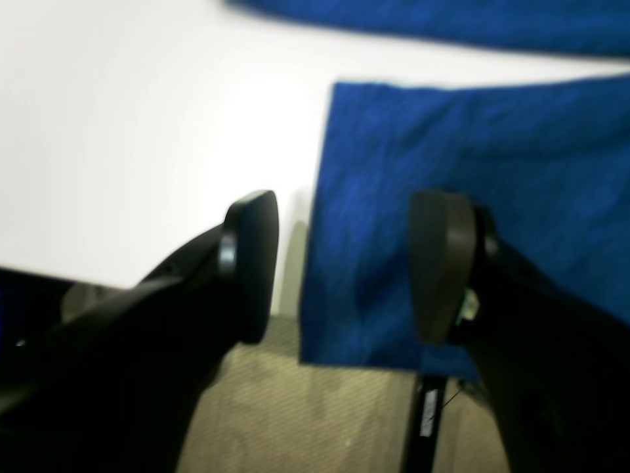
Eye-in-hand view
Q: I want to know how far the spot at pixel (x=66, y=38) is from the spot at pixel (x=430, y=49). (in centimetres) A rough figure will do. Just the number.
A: 13
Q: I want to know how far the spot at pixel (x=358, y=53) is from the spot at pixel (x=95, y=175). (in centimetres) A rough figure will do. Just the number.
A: 11
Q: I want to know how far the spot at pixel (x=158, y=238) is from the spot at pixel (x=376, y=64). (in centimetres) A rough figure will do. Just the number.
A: 10
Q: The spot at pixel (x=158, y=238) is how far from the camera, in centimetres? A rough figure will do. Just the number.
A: 14
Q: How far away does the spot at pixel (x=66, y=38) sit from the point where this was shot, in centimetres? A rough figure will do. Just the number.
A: 14
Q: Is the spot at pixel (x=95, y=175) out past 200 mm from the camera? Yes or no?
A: no
